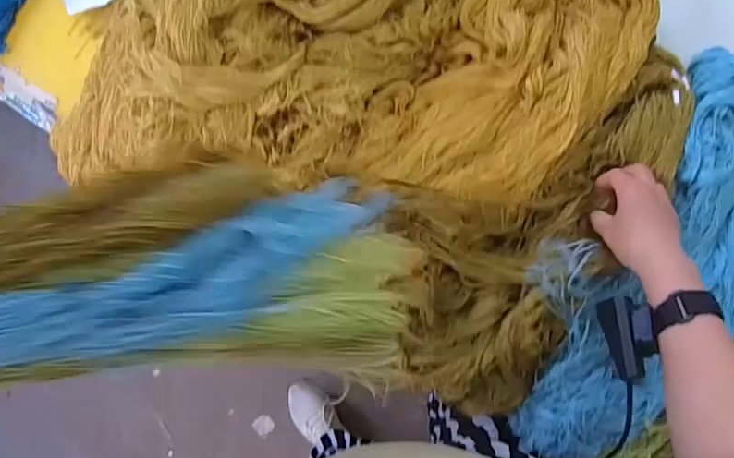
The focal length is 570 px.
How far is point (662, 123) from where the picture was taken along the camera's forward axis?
22.03 inches

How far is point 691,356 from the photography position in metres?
0.376

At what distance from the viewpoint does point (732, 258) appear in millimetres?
536

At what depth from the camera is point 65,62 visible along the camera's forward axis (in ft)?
2.191

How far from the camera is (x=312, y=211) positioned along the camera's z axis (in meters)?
0.387

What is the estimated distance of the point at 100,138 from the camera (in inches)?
23.01

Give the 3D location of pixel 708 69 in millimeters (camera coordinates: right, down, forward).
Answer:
(394, -193, 559)

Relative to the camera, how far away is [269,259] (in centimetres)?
36.3

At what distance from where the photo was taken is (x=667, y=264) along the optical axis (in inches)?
17.00

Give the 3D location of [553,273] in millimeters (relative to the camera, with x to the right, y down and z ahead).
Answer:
(181, 42, 532)

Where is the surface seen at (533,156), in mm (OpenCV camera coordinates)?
(166, -74, 553)

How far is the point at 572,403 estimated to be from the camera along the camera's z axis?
21.01 inches
